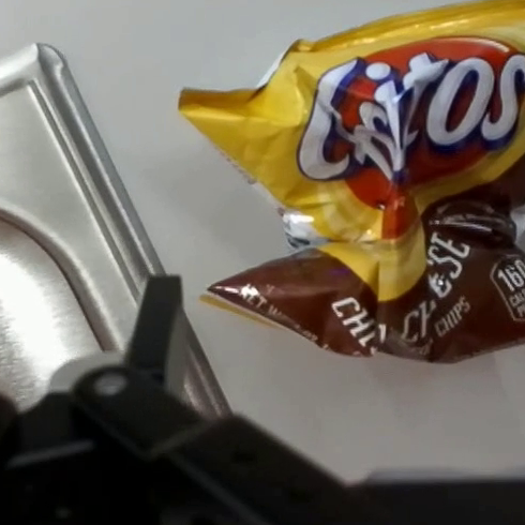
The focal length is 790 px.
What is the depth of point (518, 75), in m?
0.223
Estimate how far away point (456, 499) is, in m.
0.093
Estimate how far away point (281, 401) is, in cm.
29.7
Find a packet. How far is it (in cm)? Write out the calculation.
Pixel: (379, 134)
Edge pixels: (367, 24), (416, 358)
Size in the image = sqrt((416 - 367)^2 + (358 - 24)^2) = 338 px
Physical size: about 10.0 cm
Depth = focal length * physical size / size in the image = 790 * 10.0 / 338 = 23.4 cm
